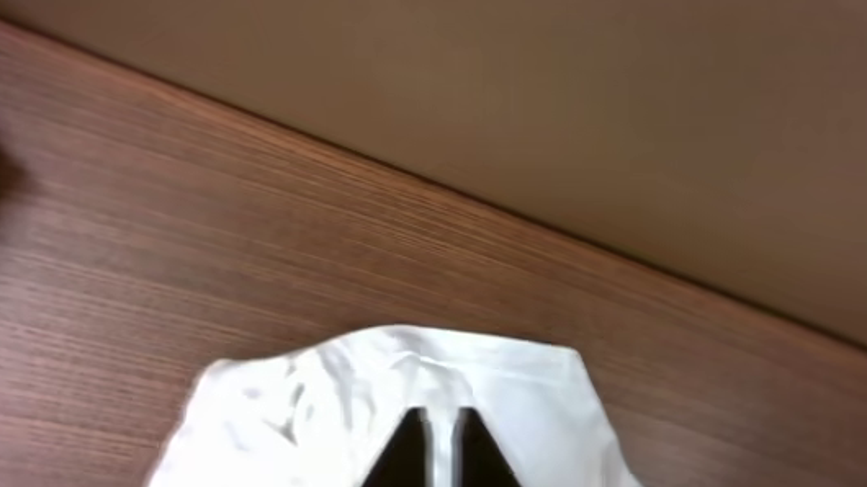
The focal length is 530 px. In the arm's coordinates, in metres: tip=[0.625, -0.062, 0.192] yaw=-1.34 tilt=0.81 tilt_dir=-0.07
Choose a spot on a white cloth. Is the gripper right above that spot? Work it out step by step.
White cloth: at (291, 417)
Going straight down, the gripper lands at: (331, 420)
Gap right in the image ≈ -0.019 m
Gap up in the image ≈ 0.001 m
Image right, in the arm's axes = (cos(yaw), sin(yaw)) = (cos(-1.34), sin(-1.34)) = (0.229, -0.973)
Image up, in the arm's axes = (-sin(yaw), cos(yaw)) = (0.973, 0.229)
Move = gap right × image right + gap up × image up = -0.019 × (0.229, -0.973) + 0.001 × (0.973, 0.229) = (-0.003, 0.019) m
Target = tip + move = (0.625, -0.062) + (-0.003, 0.019) = (0.622, -0.043) m
Length of the move = √((-0.003)² + 0.019²) = 0.019 m
Lined up (within 0.02 m)? 0.019 < 0.02, so yes
